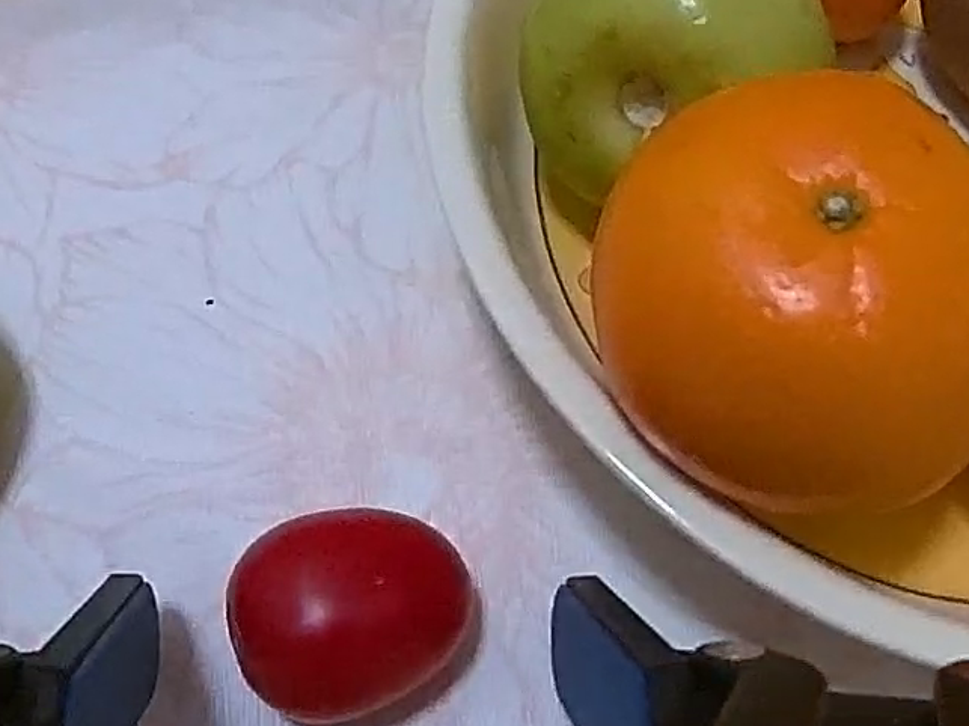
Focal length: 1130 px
the small red tomato-like fruit depth estimate	14.9 cm
the small red tomato-like fruit width estimate	3.5 cm
